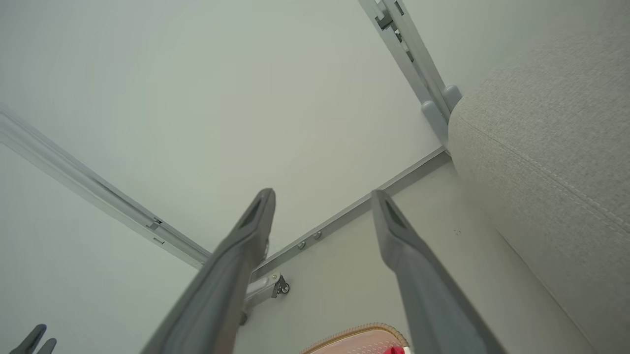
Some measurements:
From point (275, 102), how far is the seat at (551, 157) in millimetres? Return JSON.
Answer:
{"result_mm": 577}
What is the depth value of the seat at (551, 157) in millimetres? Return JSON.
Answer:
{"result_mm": 227}
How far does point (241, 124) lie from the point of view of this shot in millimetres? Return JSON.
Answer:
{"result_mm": 683}
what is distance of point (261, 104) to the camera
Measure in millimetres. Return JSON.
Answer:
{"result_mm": 658}
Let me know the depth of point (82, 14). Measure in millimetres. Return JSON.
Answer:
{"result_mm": 522}
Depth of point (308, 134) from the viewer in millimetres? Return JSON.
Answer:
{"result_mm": 702}
